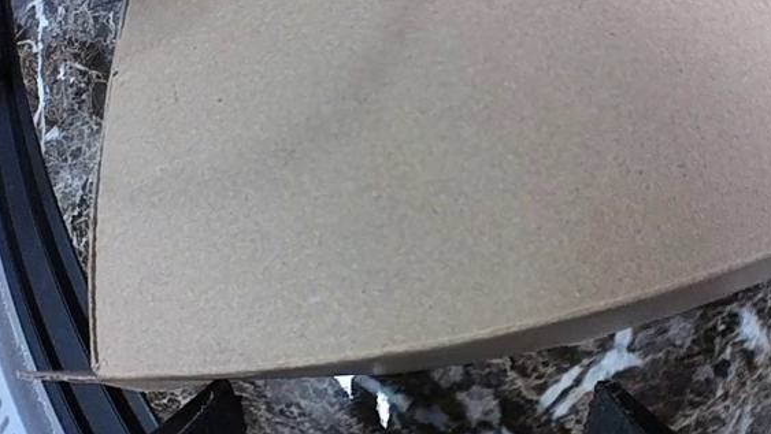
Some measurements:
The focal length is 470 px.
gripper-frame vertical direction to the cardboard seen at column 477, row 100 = up
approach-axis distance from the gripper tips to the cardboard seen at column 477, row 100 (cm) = 1.6
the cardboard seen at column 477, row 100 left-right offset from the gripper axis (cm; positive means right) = 1.0
